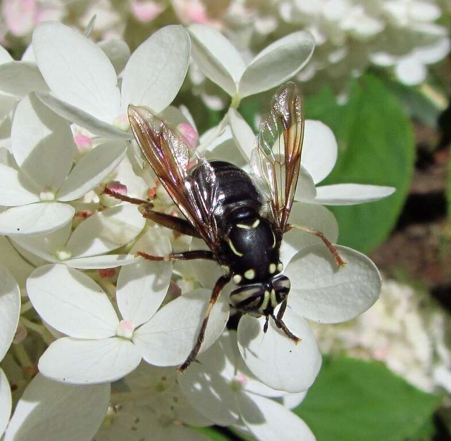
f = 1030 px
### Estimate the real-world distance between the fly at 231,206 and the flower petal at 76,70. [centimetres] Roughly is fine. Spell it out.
two centimetres

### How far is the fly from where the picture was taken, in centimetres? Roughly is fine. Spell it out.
nine centimetres

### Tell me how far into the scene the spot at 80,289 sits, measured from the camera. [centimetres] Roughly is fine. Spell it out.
eight centimetres

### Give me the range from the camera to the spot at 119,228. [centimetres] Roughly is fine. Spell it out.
nine centimetres

